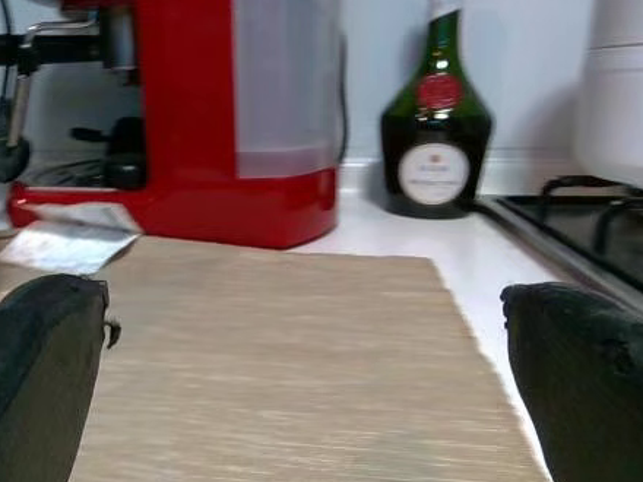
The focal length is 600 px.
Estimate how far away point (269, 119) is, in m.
0.404
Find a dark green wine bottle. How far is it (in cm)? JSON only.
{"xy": [436, 124], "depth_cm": 48.8}
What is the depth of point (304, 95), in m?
0.413
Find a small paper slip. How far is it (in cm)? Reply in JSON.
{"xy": [76, 238], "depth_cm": 39.6}
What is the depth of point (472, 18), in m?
0.565
